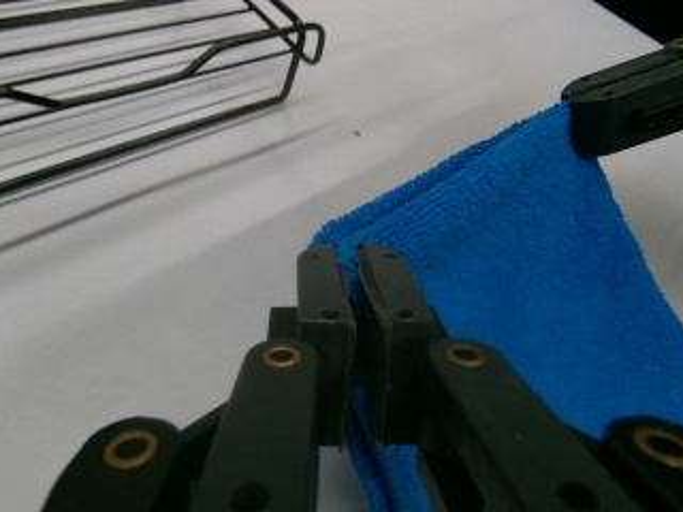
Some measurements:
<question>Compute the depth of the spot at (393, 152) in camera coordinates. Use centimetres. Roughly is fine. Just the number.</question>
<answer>25</answer>
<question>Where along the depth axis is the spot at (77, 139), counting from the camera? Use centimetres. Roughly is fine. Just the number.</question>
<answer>19</answer>
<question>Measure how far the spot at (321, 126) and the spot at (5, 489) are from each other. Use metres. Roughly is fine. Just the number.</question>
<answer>0.20</answer>
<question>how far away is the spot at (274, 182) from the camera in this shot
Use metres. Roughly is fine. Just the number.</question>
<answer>0.22</answer>
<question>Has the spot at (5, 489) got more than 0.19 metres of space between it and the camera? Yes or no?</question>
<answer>No</answer>
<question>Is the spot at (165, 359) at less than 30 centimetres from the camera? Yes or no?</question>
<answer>Yes</answer>
